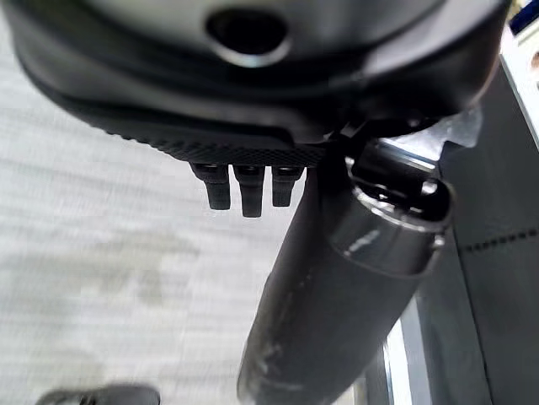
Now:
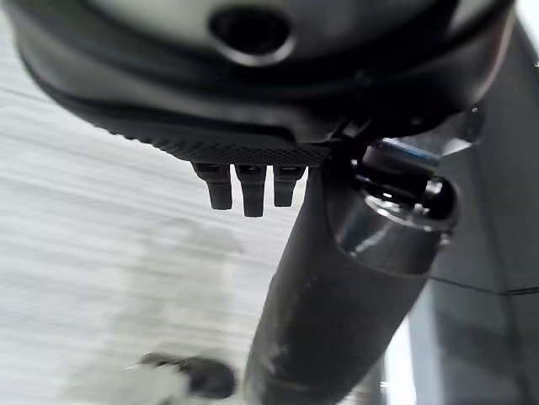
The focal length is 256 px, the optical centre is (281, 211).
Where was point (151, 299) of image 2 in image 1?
[192, 256]
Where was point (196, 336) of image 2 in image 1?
[235, 284]
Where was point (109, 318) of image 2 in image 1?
[159, 274]
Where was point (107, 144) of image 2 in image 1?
hidden
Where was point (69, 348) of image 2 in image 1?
[128, 301]
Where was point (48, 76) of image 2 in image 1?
on the gripper
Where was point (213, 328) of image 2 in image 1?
[248, 277]
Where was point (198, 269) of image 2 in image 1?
[228, 229]
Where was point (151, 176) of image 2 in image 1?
hidden
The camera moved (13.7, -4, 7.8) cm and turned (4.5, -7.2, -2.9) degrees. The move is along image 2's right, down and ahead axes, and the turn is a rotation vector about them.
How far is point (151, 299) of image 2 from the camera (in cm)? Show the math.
In image 1: (192, 256)
Lens distortion: small
With the camera's turn undone = (192, 256) rotated by (-4.5, 7.2, 2.9) degrees = (223, 271)
Disparity in x = 223 − 151 = 72 px
Pixels from centre = 223 − 281 = -58 px
Depth = (focal length × move right − pixels from centre × move ahead) / disparity = (256 × 13.7 − (-58) × 7.8) / 72 = (3507.2 − (-452.4)) / 72 = 3959.6 / 72 = 55.0 cm
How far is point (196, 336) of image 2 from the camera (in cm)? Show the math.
In image 1: (235, 284)
Lens distortion: small
With the camera's turn undone = (235, 284) rotated by (-4.5, 7.2, 2.9) degrees = (263, 303)
Disparity in x = 263 − 196 = 67 px
Pixels from centre = 263 − 281 = -18 px
Depth = (focal length × move right − pixels from centre × move ahead) / disparity = (256 × 13.7 − (-18) × 7.8) / 67 = (3507.2 − (-140.4)) / 67 = 3647.6 / 67 = 54.4 cm
